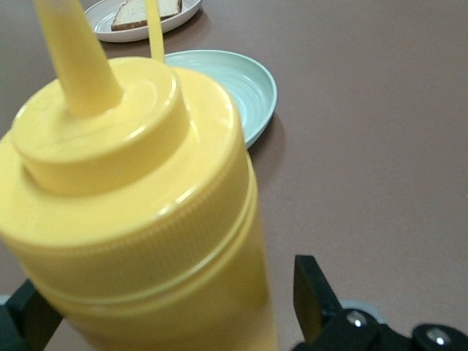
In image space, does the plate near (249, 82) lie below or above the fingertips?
Above.
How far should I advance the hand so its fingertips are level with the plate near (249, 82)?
Approximately 8.8 inches.
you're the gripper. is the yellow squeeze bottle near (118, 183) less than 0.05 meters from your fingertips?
No.
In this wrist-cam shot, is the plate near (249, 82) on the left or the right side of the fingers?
Right.
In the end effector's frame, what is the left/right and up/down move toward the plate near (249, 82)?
Right: 2.0 inches, up: 3.0 inches.
